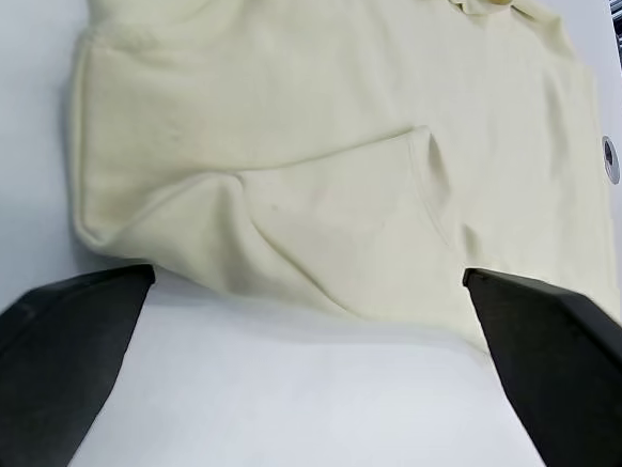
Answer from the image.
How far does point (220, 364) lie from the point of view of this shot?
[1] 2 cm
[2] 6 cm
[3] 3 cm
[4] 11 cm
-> [4] 11 cm
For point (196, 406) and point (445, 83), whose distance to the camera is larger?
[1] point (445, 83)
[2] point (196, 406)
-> [1] point (445, 83)
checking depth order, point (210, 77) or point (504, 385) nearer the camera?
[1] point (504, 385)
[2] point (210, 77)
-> [1] point (504, 385)
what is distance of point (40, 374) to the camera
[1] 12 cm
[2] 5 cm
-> [2] 5 cm
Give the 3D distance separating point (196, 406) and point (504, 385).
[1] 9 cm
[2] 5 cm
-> [1] 9 cm
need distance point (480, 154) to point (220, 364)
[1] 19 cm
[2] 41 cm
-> [1] 19 cm
